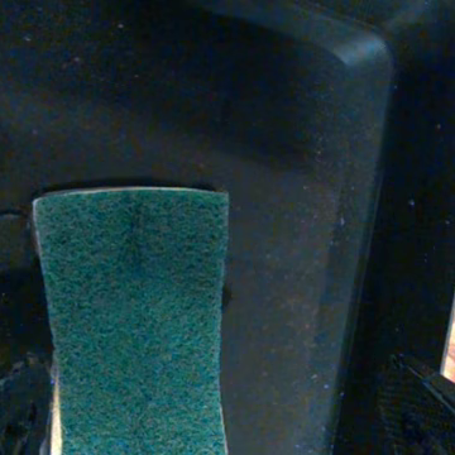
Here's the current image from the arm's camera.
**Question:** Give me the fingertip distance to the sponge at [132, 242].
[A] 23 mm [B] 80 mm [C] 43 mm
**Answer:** C

